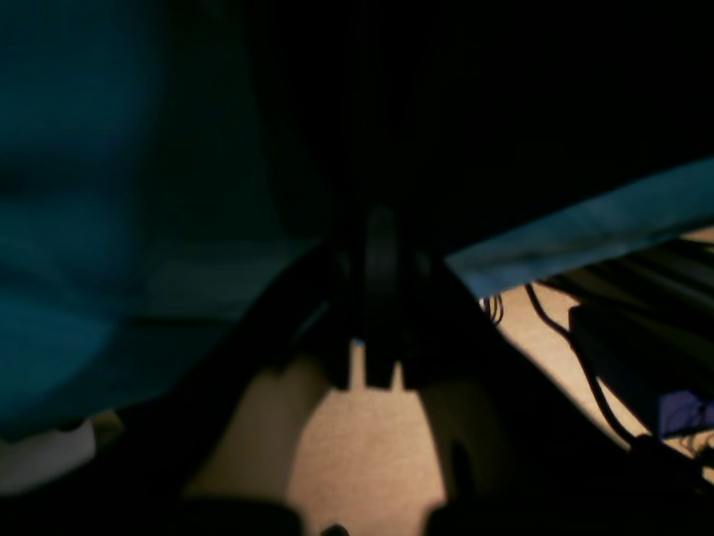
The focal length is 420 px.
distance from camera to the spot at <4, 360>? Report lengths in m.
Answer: Approx. 0.129 m.
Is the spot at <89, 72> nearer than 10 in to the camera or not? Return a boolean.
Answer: True
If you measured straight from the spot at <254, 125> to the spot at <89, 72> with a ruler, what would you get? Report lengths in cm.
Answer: Approx. 4.4 cm.
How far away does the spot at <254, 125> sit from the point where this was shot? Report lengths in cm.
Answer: Approx. 12.0 cm.
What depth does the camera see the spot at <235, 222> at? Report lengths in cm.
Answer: Approx. 12.8 cm.
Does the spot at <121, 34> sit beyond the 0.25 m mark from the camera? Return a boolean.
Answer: False
